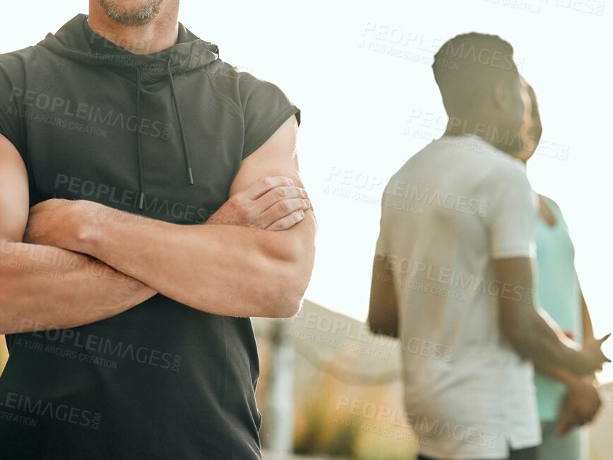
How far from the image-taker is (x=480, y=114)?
2408 millimetres

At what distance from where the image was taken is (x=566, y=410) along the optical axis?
95.3 inches

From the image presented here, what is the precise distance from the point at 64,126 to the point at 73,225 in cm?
16

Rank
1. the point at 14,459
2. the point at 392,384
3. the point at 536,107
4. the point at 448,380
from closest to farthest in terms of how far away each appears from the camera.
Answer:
the point at 14,459
the point at 448,380
the point at 536,107
the point at 392,384

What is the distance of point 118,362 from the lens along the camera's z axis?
141 cm

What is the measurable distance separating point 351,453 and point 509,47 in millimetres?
1841

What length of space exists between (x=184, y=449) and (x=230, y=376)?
0.13m

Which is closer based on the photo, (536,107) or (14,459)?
(14,459)

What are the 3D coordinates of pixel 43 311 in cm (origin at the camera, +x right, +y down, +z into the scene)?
(-38, 12, 142)

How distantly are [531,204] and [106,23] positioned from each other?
1178 millimetres

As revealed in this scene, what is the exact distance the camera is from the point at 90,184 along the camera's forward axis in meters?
1.48

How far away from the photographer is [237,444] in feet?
4.70

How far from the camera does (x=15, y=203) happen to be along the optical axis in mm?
1455

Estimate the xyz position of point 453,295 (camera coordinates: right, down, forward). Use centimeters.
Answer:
(36, 16, 230)

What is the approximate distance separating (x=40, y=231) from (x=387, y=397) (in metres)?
2.19

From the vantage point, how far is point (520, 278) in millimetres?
2262

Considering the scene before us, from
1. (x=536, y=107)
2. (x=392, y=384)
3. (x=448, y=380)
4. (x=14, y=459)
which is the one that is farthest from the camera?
(x=392, y=384)

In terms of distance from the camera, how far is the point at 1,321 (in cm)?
143

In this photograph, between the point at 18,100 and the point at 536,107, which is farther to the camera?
the point at 536,107

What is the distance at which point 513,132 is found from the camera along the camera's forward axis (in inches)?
97.8

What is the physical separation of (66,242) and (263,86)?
1.39ft

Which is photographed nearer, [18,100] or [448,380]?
[18,100]

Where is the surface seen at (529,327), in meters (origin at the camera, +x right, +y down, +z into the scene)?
(0.55, 0.24, 2.29)
